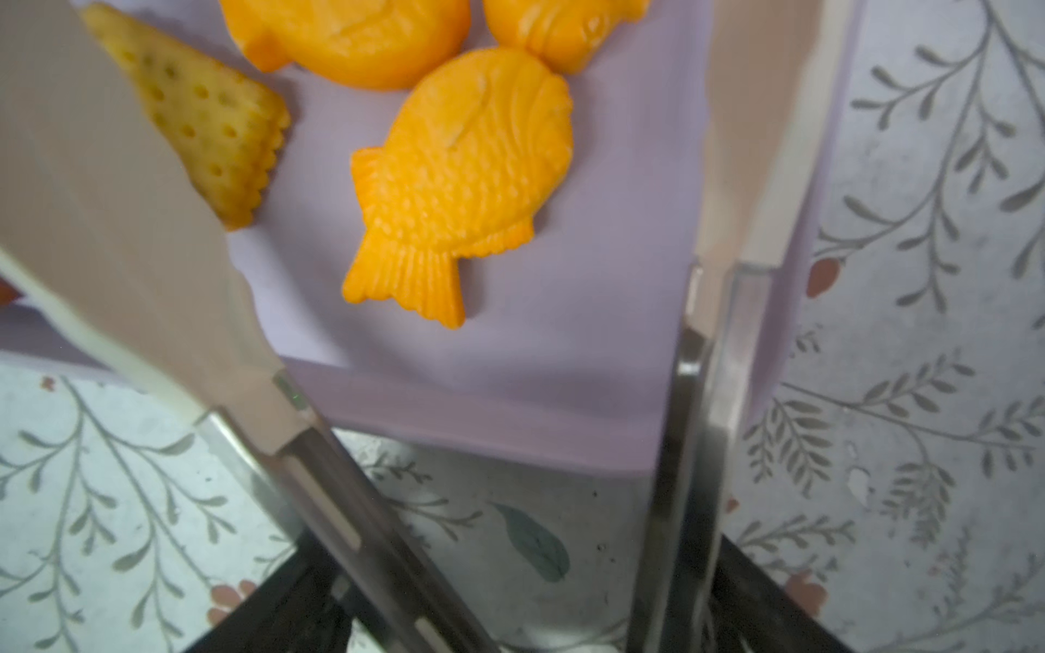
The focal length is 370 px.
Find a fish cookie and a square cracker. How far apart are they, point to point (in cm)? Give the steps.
Fish cookie: at (463, 186), depth ~ 7.7 cm
Square cracker: at (215, 124), depth ~ 8.2 cm
Offset in the image plane ~ 5.9 cm
Depth offset = 8.2 - 7.7 = 0.5 cm
Distance = sqrt(offset in the image plane**2 + depth offset**2) = sqrt(5.9**2 + 0.5**2) = 5.9 cm
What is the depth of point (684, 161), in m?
0.092
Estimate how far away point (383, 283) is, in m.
0.084
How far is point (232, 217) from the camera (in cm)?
8.7
